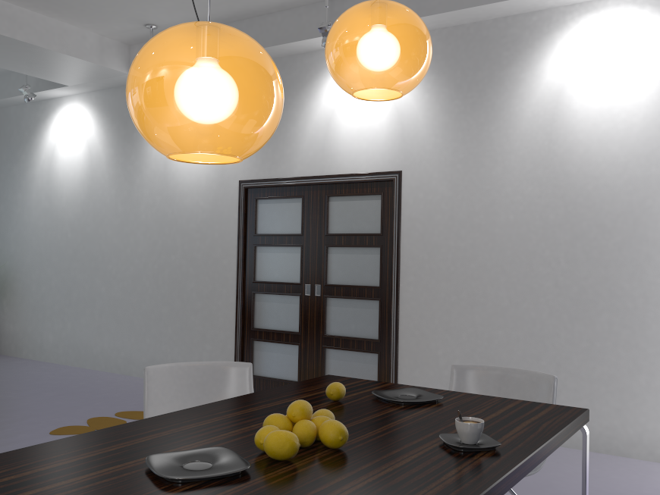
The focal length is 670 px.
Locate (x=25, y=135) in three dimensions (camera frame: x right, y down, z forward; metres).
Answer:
(-3.85, -1.42, 8.47)

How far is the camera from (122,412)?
5.56m

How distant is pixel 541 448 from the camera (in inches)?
75.3

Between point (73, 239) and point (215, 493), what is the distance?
703cm

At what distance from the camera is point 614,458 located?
4566mm

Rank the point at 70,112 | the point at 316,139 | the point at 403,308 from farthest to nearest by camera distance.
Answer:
1. the point at 70,112
2. the point at 316,139
3. the point at 403,308

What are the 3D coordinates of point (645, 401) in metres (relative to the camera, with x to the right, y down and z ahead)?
(2.13, 1.04, 4.55)

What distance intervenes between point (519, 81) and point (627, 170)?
1.05 metres

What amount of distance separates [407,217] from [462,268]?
635 millimetres

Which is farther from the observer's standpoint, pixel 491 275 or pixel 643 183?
pixel 491 275

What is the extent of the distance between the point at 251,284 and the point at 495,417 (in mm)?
4382

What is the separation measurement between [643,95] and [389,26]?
3.23m

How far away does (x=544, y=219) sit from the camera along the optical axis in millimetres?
4950

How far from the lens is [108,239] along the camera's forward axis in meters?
7.56

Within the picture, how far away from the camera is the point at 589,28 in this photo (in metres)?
4.81

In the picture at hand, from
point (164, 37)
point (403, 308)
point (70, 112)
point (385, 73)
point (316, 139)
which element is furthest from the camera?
point (70, 112)

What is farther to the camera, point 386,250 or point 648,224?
point 386,250

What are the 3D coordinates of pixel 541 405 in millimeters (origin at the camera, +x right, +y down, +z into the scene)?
(779, 582, 2489)

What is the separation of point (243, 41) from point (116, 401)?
520 centimetres

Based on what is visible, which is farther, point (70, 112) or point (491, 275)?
point (70, 112)

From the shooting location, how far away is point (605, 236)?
4720 mm

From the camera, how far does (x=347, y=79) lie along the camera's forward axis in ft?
7.15

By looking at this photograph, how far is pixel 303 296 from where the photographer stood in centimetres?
612
